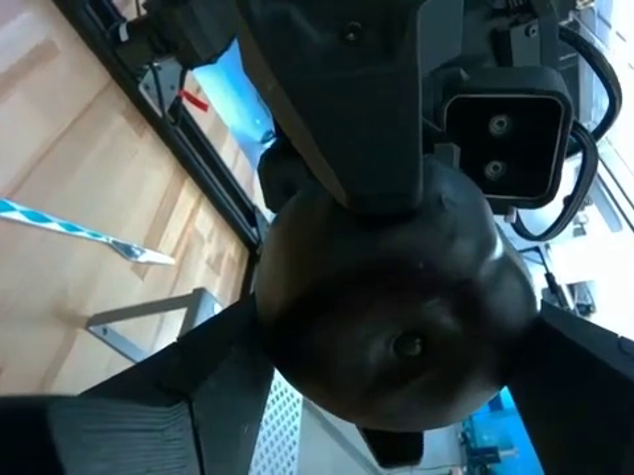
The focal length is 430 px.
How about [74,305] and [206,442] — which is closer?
[206,442]

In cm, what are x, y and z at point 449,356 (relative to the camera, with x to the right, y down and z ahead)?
(2.3, 2.1, 7.4)

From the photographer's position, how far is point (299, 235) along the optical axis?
81 millimetres

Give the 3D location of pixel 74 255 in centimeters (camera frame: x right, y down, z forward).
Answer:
(-23.9, 1.8, 44.6)

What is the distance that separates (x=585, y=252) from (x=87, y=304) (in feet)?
16.919

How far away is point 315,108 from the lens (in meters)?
0.076

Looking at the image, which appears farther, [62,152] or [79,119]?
[79,119]

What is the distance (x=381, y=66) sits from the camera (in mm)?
79

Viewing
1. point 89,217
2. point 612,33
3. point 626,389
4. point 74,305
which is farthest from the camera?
point 612,33

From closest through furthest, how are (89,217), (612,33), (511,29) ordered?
(511,29) → (89,217) → (612,33)

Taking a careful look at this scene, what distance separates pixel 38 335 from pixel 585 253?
5.205 m

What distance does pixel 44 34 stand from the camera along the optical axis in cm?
47.8

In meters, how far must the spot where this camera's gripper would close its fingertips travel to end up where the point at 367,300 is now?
0.038

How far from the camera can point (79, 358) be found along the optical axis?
0.425m

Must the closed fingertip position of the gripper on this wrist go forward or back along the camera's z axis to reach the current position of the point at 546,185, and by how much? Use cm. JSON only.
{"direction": "forward", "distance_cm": 5.7}

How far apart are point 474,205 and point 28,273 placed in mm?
429

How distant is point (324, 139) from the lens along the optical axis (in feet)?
0.237

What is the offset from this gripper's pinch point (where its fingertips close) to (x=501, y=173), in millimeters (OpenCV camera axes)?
(55, -44, 61)

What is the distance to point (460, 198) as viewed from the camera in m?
0.076

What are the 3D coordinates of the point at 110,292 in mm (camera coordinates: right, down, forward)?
(-219, 58, 476)

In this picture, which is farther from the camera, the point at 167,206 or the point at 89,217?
the point at 167,206

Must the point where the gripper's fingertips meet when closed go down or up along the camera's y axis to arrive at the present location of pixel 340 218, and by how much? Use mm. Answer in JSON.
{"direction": "up", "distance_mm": 21}

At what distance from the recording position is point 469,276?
0.228ft

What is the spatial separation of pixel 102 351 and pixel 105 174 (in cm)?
19.8

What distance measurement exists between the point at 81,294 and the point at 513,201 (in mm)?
420

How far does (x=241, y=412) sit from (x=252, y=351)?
0.011m

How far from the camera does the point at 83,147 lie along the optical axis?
0.489 meters
